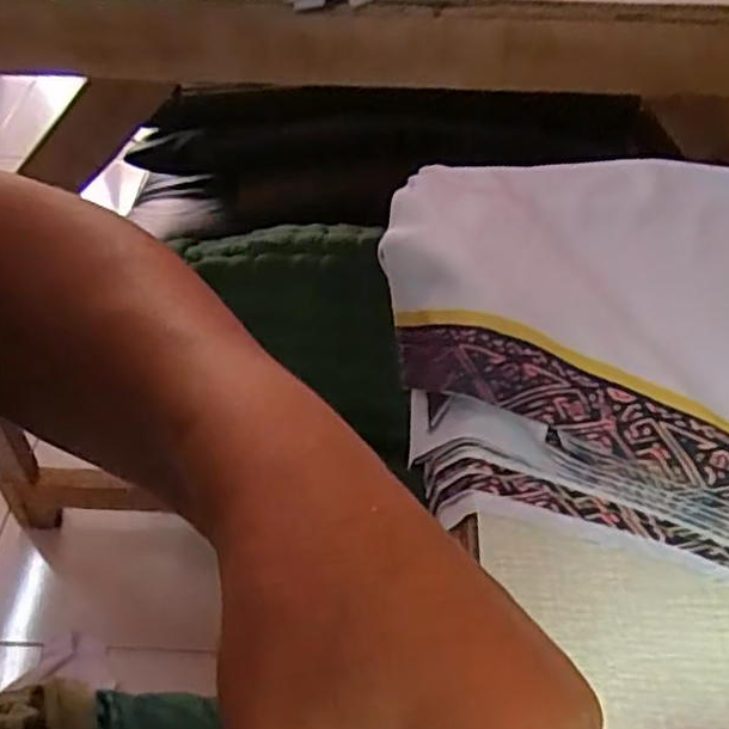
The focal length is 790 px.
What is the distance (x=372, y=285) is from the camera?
1.078m

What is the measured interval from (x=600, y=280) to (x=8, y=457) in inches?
38.79

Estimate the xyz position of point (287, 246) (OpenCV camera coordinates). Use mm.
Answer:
(-117, -178, 1220)

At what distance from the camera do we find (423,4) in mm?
613

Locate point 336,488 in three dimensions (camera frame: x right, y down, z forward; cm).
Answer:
(-0.7, 3.0, 18.8)

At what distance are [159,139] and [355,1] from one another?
3.259 ft

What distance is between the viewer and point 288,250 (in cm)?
120.9

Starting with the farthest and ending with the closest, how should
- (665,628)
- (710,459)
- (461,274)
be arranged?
1. (461,274)
2. (710,459)
3. (665,628)

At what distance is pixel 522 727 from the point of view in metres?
0.154

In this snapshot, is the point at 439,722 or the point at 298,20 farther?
the point at 298,20

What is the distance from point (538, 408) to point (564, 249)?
12.2 centimetres

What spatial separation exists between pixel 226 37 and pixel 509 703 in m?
0.600

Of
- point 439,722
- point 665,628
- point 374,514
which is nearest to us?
point 439,722

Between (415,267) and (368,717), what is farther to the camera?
(415,267)

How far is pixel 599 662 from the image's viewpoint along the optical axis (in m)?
0.313

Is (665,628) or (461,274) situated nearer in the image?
(665,628)

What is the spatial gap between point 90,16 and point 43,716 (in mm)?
503

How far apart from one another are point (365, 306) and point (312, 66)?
0.459 meters

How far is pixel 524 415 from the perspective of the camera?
15.07 inches

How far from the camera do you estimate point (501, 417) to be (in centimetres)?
38.9

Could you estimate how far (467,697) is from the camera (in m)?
0.154

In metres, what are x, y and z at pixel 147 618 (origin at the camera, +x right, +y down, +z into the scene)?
(-0.328, 0.387, 1.189)

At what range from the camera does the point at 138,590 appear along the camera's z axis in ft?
3.967
